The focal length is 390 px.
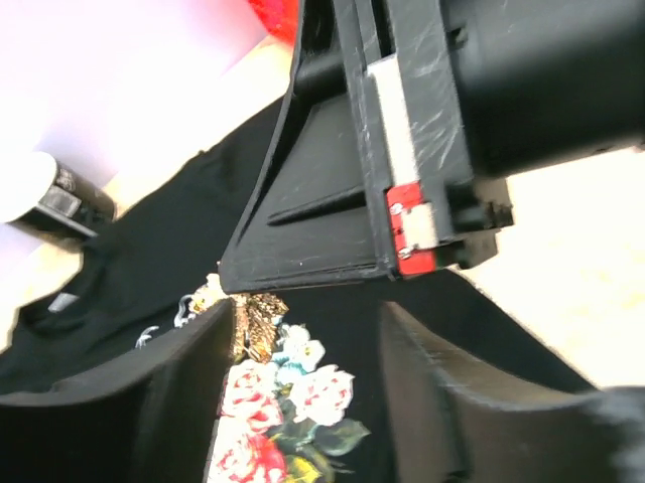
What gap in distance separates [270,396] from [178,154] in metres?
0.387

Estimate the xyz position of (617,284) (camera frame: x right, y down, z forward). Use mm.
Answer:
(235, 32, 317)

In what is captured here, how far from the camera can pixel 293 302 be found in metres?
0.401

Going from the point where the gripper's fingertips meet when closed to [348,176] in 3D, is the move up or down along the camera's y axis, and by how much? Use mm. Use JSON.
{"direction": "up", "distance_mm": 44}

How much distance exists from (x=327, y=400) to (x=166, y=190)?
1.190ft

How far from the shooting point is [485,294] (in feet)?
1.133

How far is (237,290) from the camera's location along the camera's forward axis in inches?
5.70

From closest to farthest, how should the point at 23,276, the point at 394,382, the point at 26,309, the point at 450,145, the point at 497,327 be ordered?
the point at 450,145, the point at 394,382, the point at 497,327, the point at 26,309, the point at 23,276

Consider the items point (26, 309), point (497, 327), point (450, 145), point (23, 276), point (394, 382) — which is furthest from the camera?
point (23, 276)

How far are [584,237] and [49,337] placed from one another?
23.38 inches

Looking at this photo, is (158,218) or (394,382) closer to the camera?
(394,382)

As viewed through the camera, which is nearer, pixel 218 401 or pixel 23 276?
pixel 218 401

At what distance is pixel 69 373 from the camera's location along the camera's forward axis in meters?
0.447

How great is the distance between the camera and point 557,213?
0.359m

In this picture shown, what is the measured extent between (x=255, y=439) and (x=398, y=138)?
0.340m

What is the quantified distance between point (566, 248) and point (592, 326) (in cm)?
7.1

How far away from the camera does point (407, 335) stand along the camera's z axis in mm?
106

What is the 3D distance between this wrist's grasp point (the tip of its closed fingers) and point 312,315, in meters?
0.244

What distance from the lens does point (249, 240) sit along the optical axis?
0.461 feet

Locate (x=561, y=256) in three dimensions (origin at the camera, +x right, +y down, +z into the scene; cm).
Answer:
(20.4, 1.0, 34.1)

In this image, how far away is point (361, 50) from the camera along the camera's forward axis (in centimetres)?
9.6

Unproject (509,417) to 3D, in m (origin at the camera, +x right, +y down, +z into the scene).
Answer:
(0.021, 0.021, 0.046)

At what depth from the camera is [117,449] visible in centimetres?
6.3

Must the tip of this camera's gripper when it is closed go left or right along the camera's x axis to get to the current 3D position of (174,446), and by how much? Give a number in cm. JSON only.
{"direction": "left", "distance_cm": 2.6}

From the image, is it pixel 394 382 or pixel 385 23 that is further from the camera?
pixel 394 382

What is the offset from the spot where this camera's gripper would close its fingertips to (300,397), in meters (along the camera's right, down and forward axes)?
(-0.017, 0.115, 0.207)

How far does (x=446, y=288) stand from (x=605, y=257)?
13.3cm
